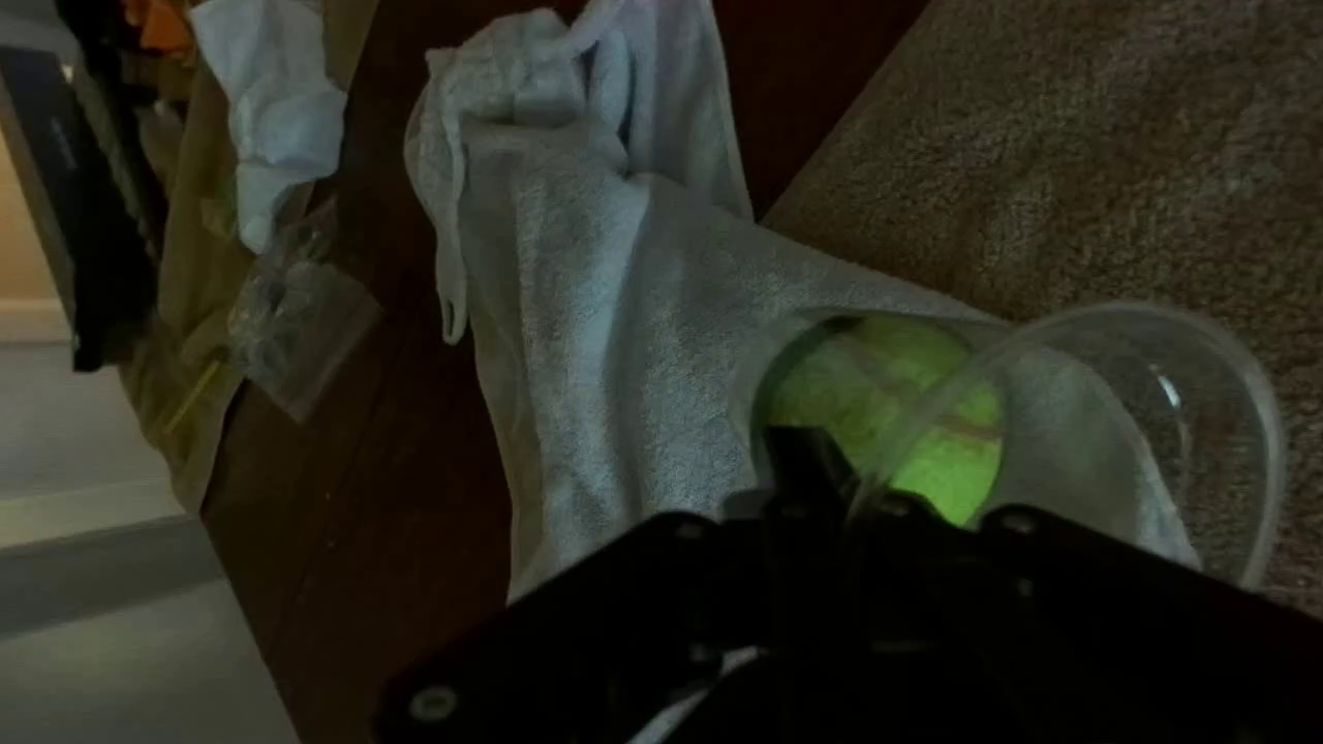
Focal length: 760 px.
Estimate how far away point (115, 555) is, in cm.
214.6
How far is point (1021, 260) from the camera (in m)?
0.27
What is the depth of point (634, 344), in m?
0.36
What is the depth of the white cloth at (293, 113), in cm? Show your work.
True size ≈ 9.1 cm
Edge pixels: (230, 128), (346, 101)
Size in the image = √((346 − 230)² + (128 − 101)²) = 119 px
Depth = focal length × true size ÷ size in the image = 760 × 9.1 ÷ 119 = 58.1 cm
